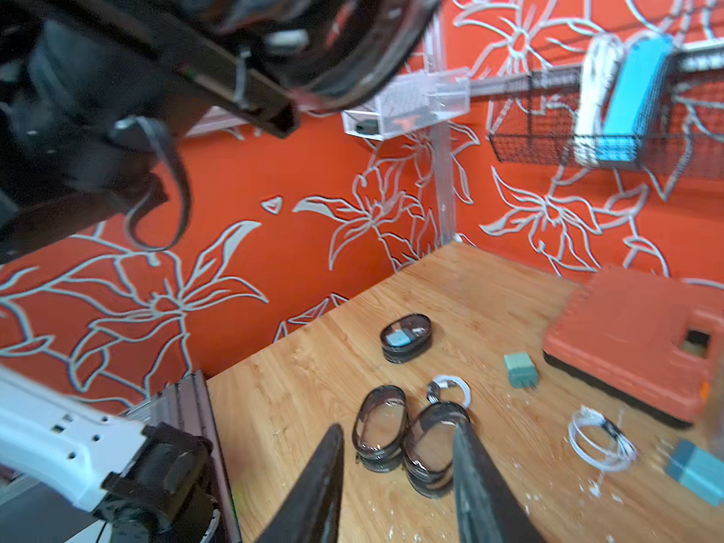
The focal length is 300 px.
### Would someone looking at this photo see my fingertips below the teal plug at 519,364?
yes

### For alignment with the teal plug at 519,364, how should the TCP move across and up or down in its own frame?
0.19 m right / 0.26 m down

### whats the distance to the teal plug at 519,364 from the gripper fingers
about 0.44 m

